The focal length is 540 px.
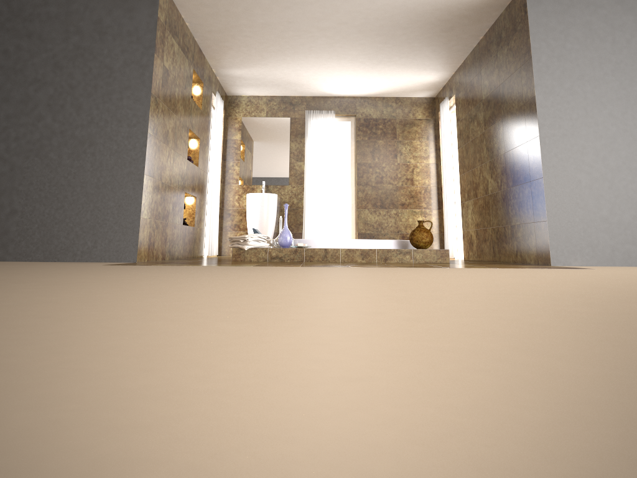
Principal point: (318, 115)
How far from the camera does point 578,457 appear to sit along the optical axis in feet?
1.05

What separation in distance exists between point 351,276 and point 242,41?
4404 mm

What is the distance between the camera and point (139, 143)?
4.56 meters

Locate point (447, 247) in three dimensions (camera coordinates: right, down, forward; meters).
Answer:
(1.81, 1.85, 7.52)

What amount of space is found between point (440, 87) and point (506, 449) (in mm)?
8001

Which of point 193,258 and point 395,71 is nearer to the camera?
point 193,258

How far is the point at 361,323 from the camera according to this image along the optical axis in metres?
0.89

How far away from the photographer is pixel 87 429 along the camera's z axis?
0.36 metres

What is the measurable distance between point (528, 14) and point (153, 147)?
3564mm

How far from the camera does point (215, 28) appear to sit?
6005 millimetres

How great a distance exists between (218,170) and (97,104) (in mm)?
3129

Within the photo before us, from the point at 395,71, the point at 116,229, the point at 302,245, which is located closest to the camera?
the point at 116,229

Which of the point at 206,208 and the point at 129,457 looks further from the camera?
the point at 206,208

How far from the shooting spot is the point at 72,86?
4.68m

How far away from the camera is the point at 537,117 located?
4.64m

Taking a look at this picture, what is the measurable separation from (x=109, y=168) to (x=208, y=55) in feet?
8.76

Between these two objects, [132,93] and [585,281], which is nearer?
[585,281]

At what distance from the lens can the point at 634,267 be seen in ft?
13.2

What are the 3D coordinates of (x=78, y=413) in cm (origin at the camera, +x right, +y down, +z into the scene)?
(-18, 22, 40)

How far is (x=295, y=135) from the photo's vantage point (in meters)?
8.49

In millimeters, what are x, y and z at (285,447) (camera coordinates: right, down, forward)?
(-20, 206, 333)

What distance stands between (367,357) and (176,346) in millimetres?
238

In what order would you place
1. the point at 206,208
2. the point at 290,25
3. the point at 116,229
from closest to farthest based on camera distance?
the point at 116,229 < the point at 290,25 < the point at 206,208
